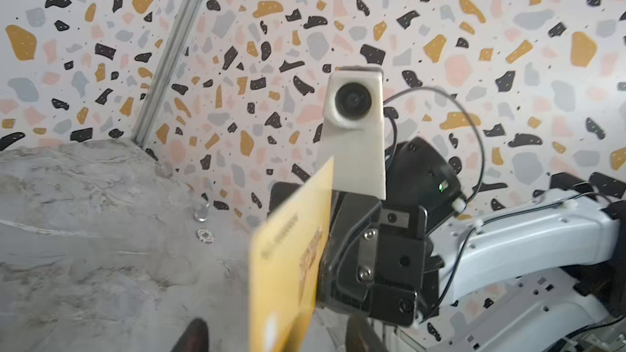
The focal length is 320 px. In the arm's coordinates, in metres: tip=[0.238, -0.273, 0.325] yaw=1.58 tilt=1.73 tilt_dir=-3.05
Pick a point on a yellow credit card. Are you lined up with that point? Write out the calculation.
Yellow credit card: at (290, 239)
Going straight down, the gripper lands at: (277, 332)
Offset right in the image ≈ -0.009 m (measured parallel to the ground, though from here the point appears right of the landing spot)
Offset up in the image ≈ 0.002 m
Image right, in the arm's axes = (cos(yaw), sin(yaw)) = (cos(1.58), sin(1.58)) = (-0.009, 1.000)
Image up, in the arm's axes = (-sin(yaw), cos(yaw)) = (-1.000, -0.009)
Move = offset right × image right + offset up × image up = -0.009 × (-0.009, 1.000) + 0.002 × (-1.000, -0.009) = (-0.002, -0.009) m
New position = tip + move = (0.238, -0.273) + (-0.002, -0.009) = (0.236, -0.282) m
Length of the move = √((-0.002)² + (-0.009)²) = 0.009 m
Lined up (within 0.02 m)? 0.009 < 0.02, so yes
